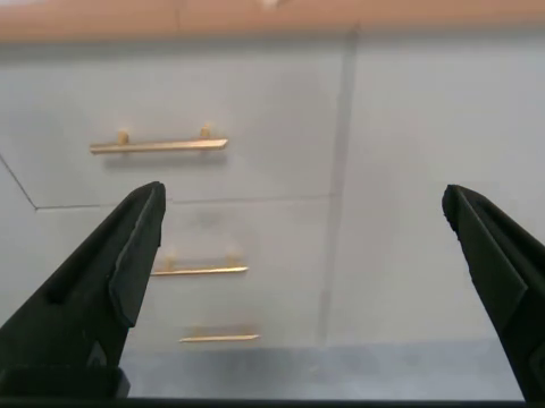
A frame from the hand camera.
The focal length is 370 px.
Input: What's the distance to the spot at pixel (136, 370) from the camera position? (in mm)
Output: 877 millimeters.
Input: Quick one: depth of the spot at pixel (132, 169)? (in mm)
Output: 461 millimeters.
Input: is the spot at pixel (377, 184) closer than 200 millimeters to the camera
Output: Nope.
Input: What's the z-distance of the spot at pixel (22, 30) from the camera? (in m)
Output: 0.330 meters.
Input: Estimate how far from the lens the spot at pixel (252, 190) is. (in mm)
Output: 498 millimeters.
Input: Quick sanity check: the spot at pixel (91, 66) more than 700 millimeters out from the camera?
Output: Nope.
